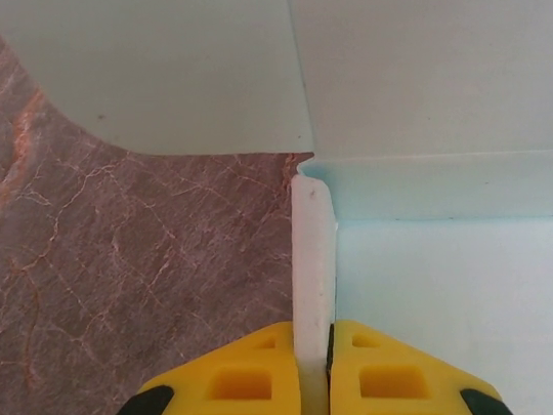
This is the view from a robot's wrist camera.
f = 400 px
> For alignment with the box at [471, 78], is a rightward move of the end effector required?
Yep
> Tell me the distance from the camera to the box.
~0.069m
> Along the gripper frame's vertical axis, how far is the box from where the gripper points?
Up by 0.060m
